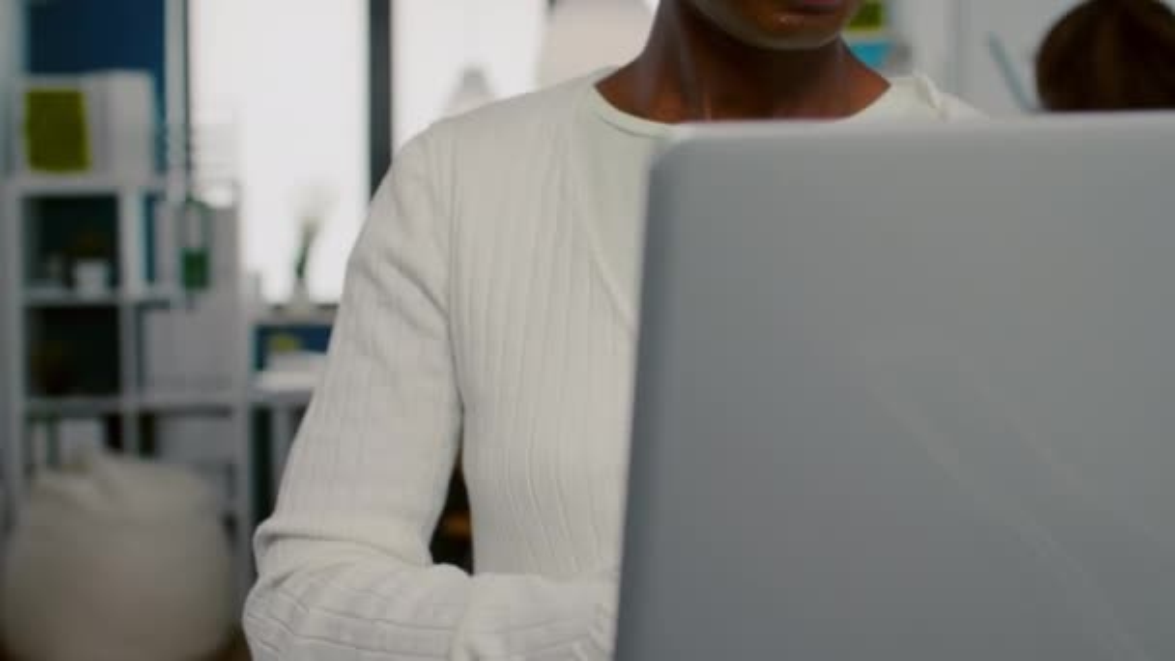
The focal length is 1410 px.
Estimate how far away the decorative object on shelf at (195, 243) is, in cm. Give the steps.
Edge pixels: (195, 198), (195, 291)
Actual size ≈ 30.0 cm
Apparent size = 291 - 198 = 93 px
Distance from the camera = focal length × actual size / apparent size = 1410 × 30.0 / 93 = 454.8 cm
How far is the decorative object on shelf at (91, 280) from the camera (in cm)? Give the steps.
Edge pixels: (72, 277), (110, 277)
Actual size ≈ 12.1 cm
Apparent size = 110 - 72 = 38 px
Distance from the camera = focal length × actual size / apparent size = 1410 × 12.1 / 38 = 449.0 cm
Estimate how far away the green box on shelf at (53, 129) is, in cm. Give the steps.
Edge pixels: (57, 86), (57, 173)
Actual size ≈ 27.3 cm
Apparent size = 173 - 86 = 87 px
Distance from the camera = focal length × actual size / apparent size = 1410 × 27.3 / 87 = 442.4 cm
